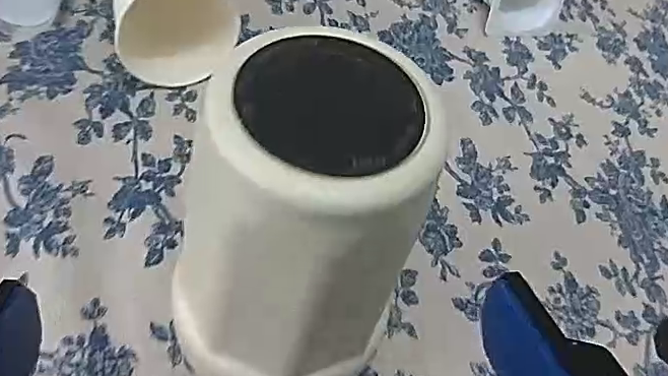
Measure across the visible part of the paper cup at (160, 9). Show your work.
Physical span ≈ 6.7 cm
Endpoints: (113, 11), (235, 8)
Apparent span = √((235 − 113)² + (11 − 8)²) = 122 px
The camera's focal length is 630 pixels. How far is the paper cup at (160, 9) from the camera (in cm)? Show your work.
Depth = focal length × physical span / apparent span = 630 × 6.7 / 122 = 34.6 cm
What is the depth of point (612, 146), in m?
0.360
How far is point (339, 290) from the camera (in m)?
0.174
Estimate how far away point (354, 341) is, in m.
0.214
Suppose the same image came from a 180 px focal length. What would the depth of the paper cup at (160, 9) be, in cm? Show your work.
Depth = focal length × physical span / apparent span = 180 × 6.7 / 122 = 9.9 cm
